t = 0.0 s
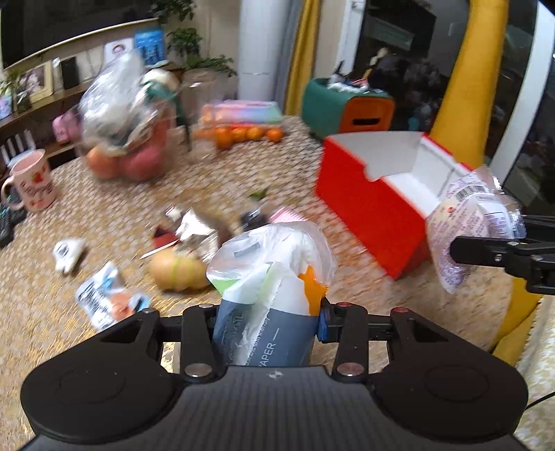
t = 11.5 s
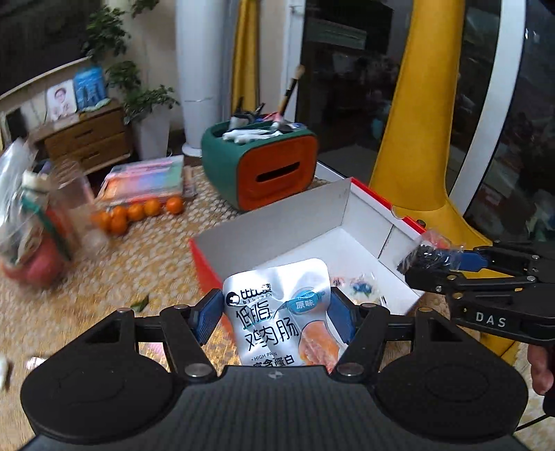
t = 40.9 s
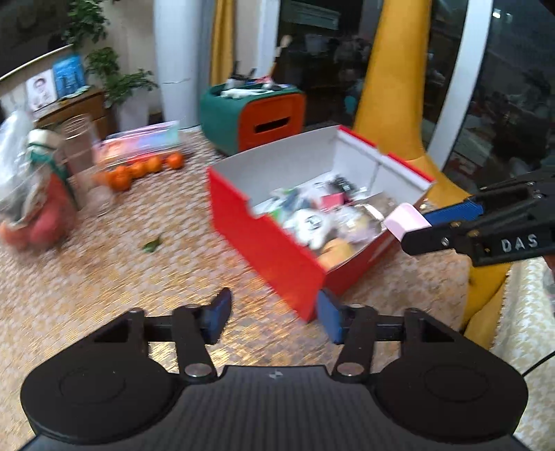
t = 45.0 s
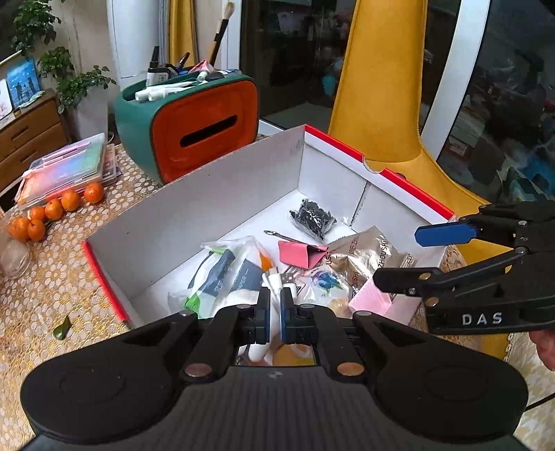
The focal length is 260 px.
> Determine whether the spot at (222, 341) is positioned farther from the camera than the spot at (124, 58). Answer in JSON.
{"answer": false}
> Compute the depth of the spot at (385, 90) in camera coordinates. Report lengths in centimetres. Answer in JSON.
{"answer_cm": 36.1}
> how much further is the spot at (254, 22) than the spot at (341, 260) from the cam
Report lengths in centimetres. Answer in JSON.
{"answer_cm": 87.3}
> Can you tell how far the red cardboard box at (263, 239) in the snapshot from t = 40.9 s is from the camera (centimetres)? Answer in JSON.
{"answer_cm": 28.1}
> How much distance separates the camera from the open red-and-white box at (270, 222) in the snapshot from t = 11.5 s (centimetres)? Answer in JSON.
{"answer_cm": 35.7}
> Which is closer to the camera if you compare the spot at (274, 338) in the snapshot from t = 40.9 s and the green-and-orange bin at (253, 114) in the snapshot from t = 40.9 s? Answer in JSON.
{"answer": "spot at (274, 338) in the snapshot from t = 40.9 s"}
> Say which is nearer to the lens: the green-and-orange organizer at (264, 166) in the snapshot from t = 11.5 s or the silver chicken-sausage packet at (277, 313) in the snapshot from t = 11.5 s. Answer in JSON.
{"answer": "silver chicken-sausage packet"}
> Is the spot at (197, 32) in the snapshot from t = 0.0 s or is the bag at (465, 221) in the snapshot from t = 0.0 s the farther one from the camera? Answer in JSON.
{"answer": "spot at (197, 32) in the snapshot from t = 0.0 s"}
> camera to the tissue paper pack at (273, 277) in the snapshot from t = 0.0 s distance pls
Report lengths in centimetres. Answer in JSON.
{"answer_cm": 10.1}
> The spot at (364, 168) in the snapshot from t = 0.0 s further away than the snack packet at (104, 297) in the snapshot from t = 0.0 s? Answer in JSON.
{"answer": true}
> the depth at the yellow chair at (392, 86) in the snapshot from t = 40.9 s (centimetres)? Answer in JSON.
{"answer_cm": 48.4}
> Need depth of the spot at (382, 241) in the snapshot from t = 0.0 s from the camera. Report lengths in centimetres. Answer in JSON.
{"answer_cm": 32.2}
